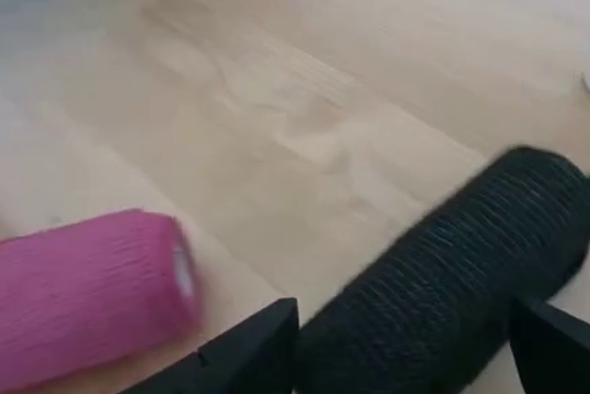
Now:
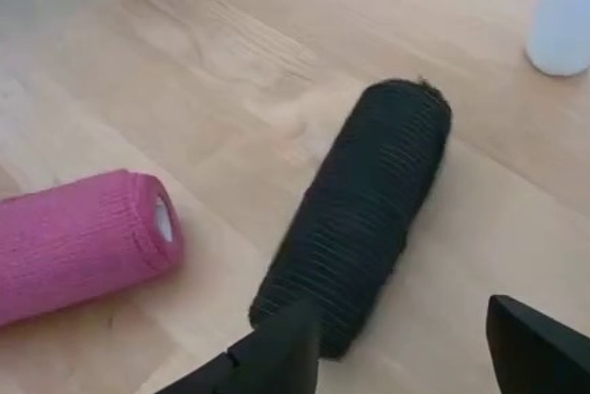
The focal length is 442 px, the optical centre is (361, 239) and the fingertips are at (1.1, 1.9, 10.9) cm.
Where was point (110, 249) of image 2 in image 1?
[119, 308]
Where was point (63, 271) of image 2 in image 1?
[59, 335]
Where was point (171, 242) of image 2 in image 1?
[191, 297]
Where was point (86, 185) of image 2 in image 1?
[92, 227]
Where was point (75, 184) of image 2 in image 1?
[78, 225]
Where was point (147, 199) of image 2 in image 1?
[165, 245]
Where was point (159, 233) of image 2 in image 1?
[178, 286]
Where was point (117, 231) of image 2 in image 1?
[128, 286]
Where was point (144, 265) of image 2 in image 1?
[159, 327]
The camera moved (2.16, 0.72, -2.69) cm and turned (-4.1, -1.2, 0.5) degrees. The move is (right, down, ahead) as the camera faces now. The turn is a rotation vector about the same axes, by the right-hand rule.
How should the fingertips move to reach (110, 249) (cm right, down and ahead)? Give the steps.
Same point in image 1: (119, 308)
Lens distortion: small
With the camera's turn undone = (119, 308) rotated by (4.1, 1.2, -0.5) degrees = (133, 277)
Parallax in y = 277 − 249 = 28 px
Pixels from centre = 277 − 239 = 38 px
Depth = (focal length × move down − pixels from centre × move ahead) / parallax = (442 × 0.72 − 38 × (-2.69)) / 28 = (318.24 − (-102.22)) / 28 = 420.46 / 28 = 15.0 cm
Right of the camera = (x − centre x) × depth / focal length = (110 − 361) × 15.0 / 442 = -8.5 cm
Down from the camera = (y − centre y) × depth / focal length = (249 − 239) × 15.0 / 442 = 0.3 cm
From the fingertips = (right, down, depth) − fingertips = (-8.5, 0.3, 15.0) − (1.1, 1.9, 10.9) = (-9.6, -1.6, 4.1) cm
Between the fingers? no
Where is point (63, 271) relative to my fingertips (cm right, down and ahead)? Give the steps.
Same point in image 1: (59, 335)
Lens distortion: small
With the camera's turn undone = (59, 335) rotated by (4.1, 1.2, -0.5) degrees = (77, 304)
Parallax in y = 304 − 271 = 33 px
Pixels from centre = 304 − 239 = 65 px
Depth = (focal length × move down − pixels from centre × move ahead) / parallax = (442 × 0.72 − 65 × (-2.69)) / 33 = (318.24 − (-174.85)) / 33 = 493.09 / 33 = 14.9 cm
Right of the camera ≈ -10.2 cm
Down from the camera ≈ 1.1 cm
From the fingertips = (right, down, depth) − fingertips = (-10.2, 1.1, 14.9) − (1.1, 1.9, 10.9) = (-11.3, -0.8, 4.0) cm
Between the fingers? no
